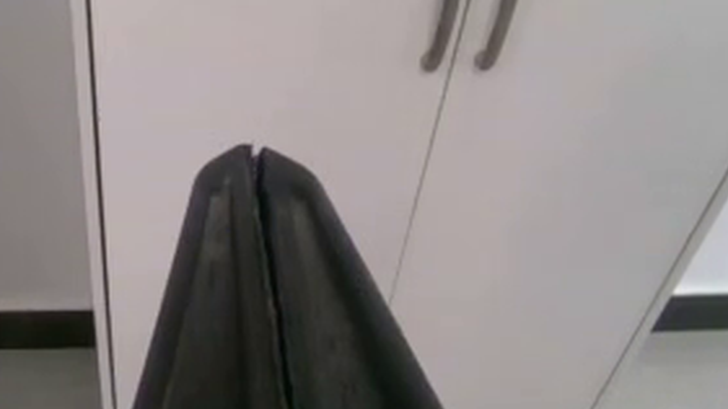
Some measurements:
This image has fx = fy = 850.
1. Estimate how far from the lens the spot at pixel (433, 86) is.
Depth: 68.8 centimetres.
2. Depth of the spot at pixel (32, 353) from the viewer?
120.3 centimetres or so.
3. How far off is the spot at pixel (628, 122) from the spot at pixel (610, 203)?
Around 9.0 centimetres.
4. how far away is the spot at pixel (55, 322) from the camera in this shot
About 121.3 centimetres from the camera.
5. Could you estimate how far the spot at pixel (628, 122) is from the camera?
76.2 centimetres, roughly.
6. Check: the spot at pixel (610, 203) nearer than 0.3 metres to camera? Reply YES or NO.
NO
